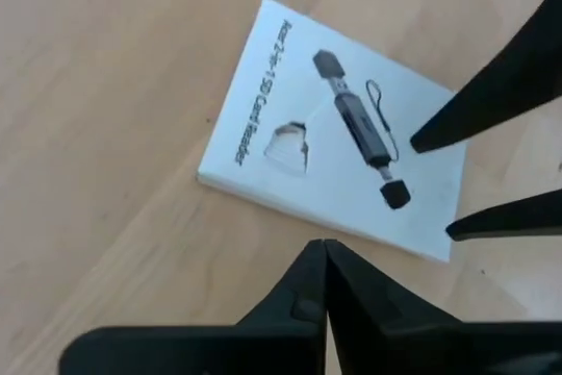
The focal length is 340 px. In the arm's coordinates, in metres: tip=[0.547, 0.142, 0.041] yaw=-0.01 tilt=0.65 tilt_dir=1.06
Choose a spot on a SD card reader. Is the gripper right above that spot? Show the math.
SD card reader: pixel (334, 141)
Going straight down, the gripper lands at: (285, 252)
Offset right in the picture ~ 0.017 m
Offset up in the picture ~ 0.045 m
Picture right, in the arm's axes = (cos(yaw), sin(yaw)) = (cos(-0.01), sin(-0.01)) = (1.000, -0.010)
Picture up, in the arm's axes = (-sin(yaw), cos(yaw)) = (0.010, 1.000)
Move = offset right * picture right + offset up * picture up = 0.017 * (1.000, -0.010) + 0.045 * (0.010, 1.000) = (0.017, 0.045) m
New position = tip + move = (0.547, 0.142) + (0.017, 0.045) = (0.564, 0.187) m
Distance to move = sqrt(0.017**2 + 0.045**2) = 0.048 m
Lined up (within 0.02 m)? 0.048 >= 0.02, so no
